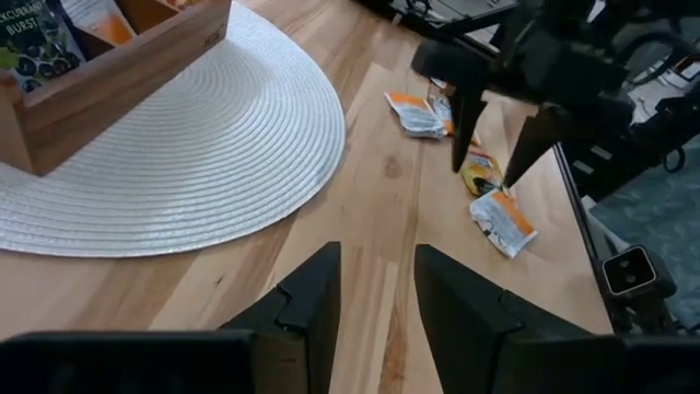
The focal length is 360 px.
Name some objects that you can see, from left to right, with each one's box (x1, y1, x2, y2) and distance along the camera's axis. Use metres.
white round placemat: [0, 3, 345, 257]; 0.302 m
wooden box: [0, 0, 231, 175]; 0.192 m
dark blackcurrant tea packet: [0, 0, 85, 92]; 0.202 m
orange and white packet: [469, 189, 537, 258]; 0.368 m

